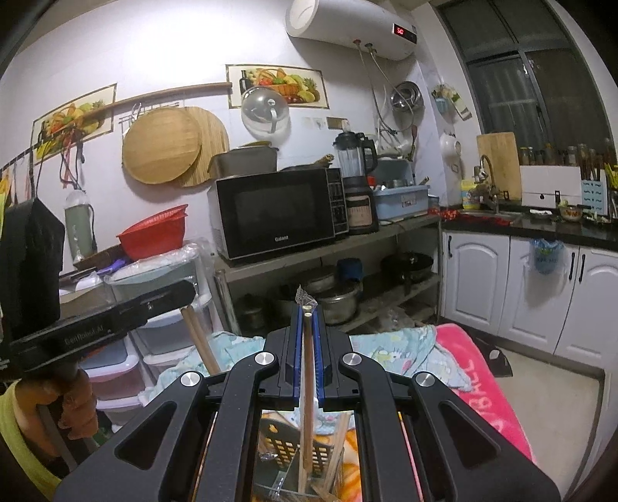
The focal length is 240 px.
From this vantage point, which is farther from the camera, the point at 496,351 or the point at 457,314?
the point at 457,314

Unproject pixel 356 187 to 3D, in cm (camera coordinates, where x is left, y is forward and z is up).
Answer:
(-20.8, 95.0, 27.4)

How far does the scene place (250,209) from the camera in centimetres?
73.2

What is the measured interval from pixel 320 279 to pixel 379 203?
0.442m

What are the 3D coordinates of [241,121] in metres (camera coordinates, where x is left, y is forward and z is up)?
(0.320, 1.012, 0.655)

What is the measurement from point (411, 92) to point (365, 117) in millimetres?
396

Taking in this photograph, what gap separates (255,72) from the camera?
0.987 meters

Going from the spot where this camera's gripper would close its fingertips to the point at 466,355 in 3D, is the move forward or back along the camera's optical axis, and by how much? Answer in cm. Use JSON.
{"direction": "forward", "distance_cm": 30.2}

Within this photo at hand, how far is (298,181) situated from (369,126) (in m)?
0.926

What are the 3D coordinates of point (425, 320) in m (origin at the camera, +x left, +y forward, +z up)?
(-0.722, 1.270, -0.408)

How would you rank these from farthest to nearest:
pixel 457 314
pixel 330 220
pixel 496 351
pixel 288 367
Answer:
pixel 457 314
pixel 496 351
pixel 330 220
pixel 288 367

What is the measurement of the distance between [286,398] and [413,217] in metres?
1.261

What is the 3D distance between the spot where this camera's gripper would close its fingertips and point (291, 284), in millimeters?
956

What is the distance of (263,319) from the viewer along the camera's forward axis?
1031mm

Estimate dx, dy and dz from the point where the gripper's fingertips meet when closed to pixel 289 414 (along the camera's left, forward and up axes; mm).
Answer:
(34, 252, -274)

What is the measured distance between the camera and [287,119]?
3.663 ft

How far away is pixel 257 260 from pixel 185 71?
3.436 ft

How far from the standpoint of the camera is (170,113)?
814mm

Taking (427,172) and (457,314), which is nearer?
(457,314)

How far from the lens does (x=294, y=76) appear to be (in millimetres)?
1087

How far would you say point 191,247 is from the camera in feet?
2.269

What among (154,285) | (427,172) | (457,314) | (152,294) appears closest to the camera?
(152,294)

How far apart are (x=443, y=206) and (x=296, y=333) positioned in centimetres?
166.2

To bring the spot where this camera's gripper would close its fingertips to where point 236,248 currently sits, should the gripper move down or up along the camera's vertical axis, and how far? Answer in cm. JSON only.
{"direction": "up", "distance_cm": 5.2}

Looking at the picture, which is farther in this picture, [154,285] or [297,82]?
[297,82]

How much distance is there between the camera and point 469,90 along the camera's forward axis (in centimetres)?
113.1

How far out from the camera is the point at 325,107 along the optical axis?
3.955 ft
